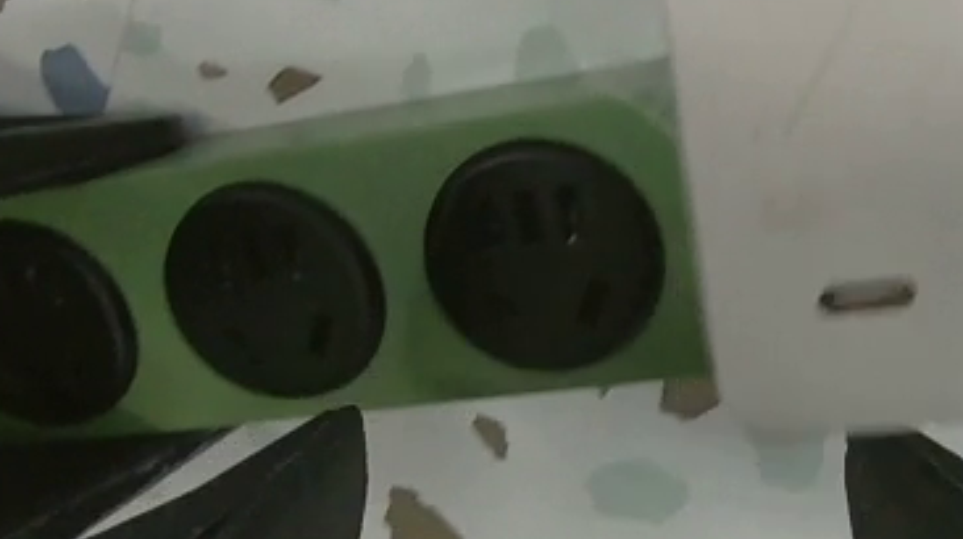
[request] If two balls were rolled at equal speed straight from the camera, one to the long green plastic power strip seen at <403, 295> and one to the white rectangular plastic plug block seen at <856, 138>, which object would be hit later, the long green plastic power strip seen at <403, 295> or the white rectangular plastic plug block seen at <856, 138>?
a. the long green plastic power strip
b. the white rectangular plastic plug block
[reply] a. the long green plastic power strip
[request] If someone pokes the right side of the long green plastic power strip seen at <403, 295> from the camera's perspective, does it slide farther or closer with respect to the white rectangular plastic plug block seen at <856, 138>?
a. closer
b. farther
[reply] b. farther
